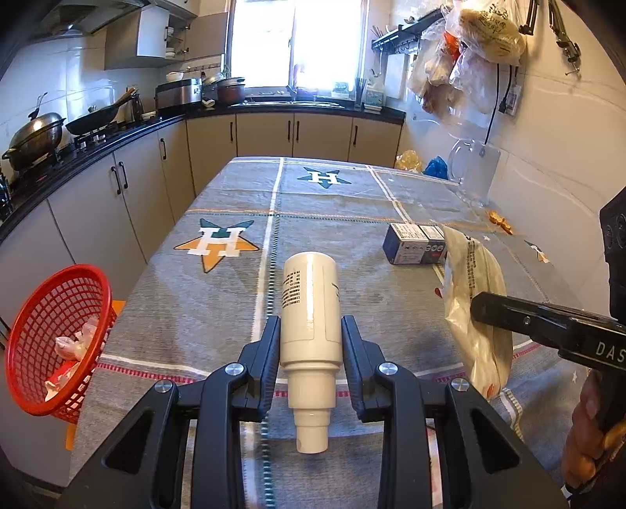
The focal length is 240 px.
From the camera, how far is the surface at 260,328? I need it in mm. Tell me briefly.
The depth of the surface at 260,328 is 189mm.
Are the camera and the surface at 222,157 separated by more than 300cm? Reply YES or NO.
NO.
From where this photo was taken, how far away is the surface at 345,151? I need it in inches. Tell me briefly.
The surface at 345,151 has a depth from the camera of 56.7in.
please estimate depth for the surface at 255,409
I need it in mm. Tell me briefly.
Along the camera's viewing axis, the surface at 255,409 is 65mm out.
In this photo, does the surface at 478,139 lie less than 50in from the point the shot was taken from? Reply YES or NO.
YES.
